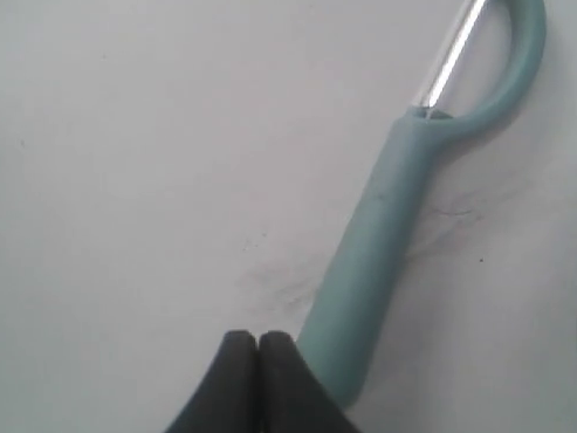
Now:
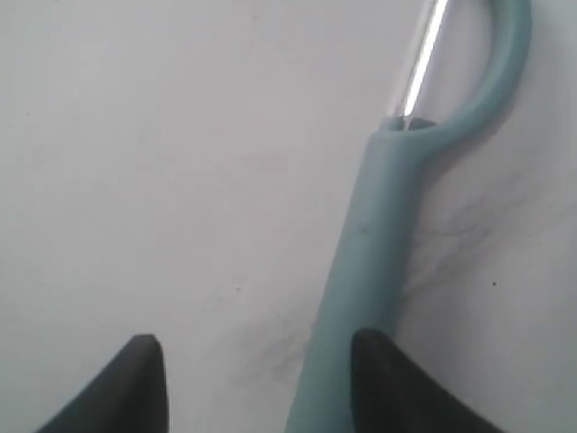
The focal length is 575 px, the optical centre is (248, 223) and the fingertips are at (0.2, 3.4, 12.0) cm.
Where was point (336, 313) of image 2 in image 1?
[348, 262]
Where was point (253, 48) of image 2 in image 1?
[304, 30]
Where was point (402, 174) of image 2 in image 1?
[419, 155]
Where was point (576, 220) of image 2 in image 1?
[558, 216]
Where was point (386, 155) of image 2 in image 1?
[408, 137]
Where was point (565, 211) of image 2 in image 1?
[550, 207]
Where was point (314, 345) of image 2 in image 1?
[324, 289]
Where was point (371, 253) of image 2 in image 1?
[385, 216]
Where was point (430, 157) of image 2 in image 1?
[444, 144]
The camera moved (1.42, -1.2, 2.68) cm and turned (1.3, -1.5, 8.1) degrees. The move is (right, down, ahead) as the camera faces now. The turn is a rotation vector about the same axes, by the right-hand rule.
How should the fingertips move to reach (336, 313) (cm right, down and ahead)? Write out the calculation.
Same point in image 1: (348, 262)
Lens distortion: small
Corrected for the turn = (348, 262) rotated by (-1.3, 1.5, -8.1) degrees = (369, 260)
Shift in y = 260 - 313 = -53 px
Pixels from centre = 260 - 223 = 37 px
Depth = (focal length * move down - pixels from centre * move ahead) / shift = (575 * (-1.2) - 37 * 2.68) / (-53) = (-690 - 99.16) / (-53) = -789.16 / (-53) = 14.9 cm
Right of the camera = (x - centre x) * depth / focal length = (336 - 248) * 14.9 / 575 = 2.3 cm
Down from the camera = (y - centre y) * depth / focal length = (313 - 223) * 14.9 / 575 = 2.3 cm
From the fingertips = (right, down, depth) - fingertips = (2.3, 2.3, 14.9) - (0.2, 3.4, 12.0) = (2.1, -1.1, 2.9) cm
Is that point where the fingertips would close? no
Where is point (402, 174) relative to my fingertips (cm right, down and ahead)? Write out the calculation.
Same point in image 1: (419, 155)
Lens distortion: small
Corrected for the turn = (419, 155) rotated by (-1.3, 1.5, -8.1) degrees = (424, 143)
Shift in y = 143 - 174 = -31 px
Pixels from centre = 143 - 223 = -80 px
Depth = (focal length * move down - pixels from centre * move ahead) / shift = (575 * (-1.2) - (-80) * 2.68) / (-31) = (-690 - (-214.4)) / (-31) = -475.6 / (-31) = 15.3 cm
Right of the camera = (x - centre x) * depth / focal length = (402 - 248) * 15.3 / 575 = 4.1 cm
Down from the camera = (y - centre y) * depth / focal length = (174 - 223) * 15.3 / 575 = -1.3 cm
From the fingertips = (right, down, depth) - fingertips = (4.1, -1.3, 15.3) - (0.2, 3.4, 12.0) = (3.9, -4.7, 3.3) cm
Is that point where the fingertips would close? no
